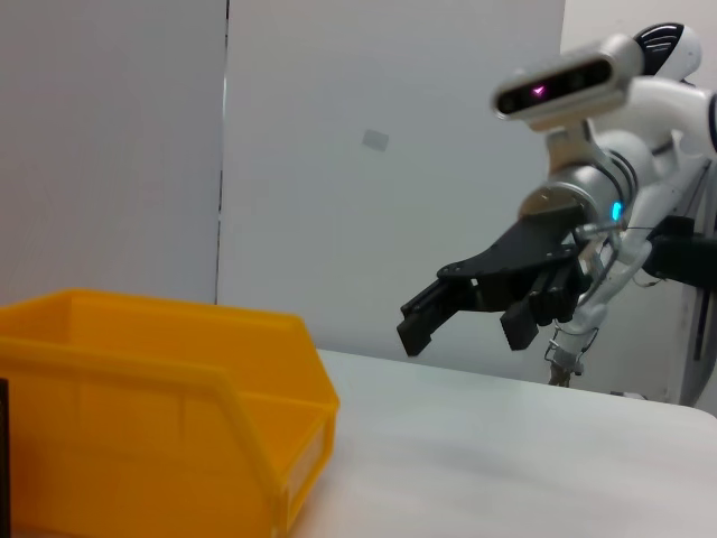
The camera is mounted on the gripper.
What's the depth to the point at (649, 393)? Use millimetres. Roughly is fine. around 2432 millimetres
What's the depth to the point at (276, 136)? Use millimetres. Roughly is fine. around 847 millimetres
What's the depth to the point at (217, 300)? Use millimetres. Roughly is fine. around 896 millimetres
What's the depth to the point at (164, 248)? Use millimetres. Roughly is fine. around 761 millimetres
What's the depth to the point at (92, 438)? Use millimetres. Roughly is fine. around 388 millimetres
